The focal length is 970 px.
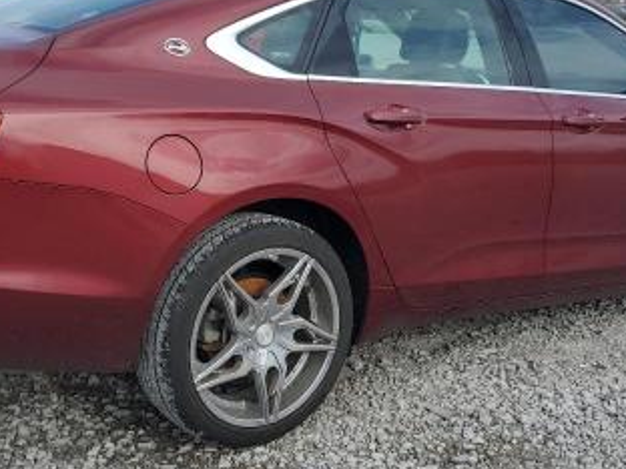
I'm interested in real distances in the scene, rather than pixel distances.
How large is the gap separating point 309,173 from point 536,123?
3.54ft

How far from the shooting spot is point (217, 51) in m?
2.96

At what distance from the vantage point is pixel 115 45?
283 cm

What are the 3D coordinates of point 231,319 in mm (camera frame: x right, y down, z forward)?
(-250, 262, 2996)

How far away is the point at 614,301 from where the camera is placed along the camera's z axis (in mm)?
4797

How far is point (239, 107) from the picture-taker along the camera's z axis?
288 centimetres

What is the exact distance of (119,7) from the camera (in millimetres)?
3059

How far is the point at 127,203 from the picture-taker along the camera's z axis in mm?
2672

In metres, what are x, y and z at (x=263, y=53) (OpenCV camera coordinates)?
(-0.15, -0.57, 3.05)

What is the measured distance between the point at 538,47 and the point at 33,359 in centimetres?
226

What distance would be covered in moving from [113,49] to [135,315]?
775 mm

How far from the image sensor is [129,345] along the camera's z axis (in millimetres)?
2818

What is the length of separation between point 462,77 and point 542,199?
572mm

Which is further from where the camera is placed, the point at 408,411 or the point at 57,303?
the point at 408,411

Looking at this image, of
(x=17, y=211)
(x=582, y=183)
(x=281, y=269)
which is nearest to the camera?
(x=17, y=211)

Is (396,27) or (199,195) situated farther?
(396,27)

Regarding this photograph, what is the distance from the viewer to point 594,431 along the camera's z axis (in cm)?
340

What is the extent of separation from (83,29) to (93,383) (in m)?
1.30

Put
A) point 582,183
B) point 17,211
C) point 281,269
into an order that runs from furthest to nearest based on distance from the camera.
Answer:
point 582,183 > point 281,269 > point 17,211

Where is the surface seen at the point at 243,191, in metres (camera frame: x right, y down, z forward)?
(-0.20, -0.13, 2.86)

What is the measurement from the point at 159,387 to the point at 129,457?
0.95ft

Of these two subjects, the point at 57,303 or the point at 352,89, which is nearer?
the point at 57,303

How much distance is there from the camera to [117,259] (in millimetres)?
2698
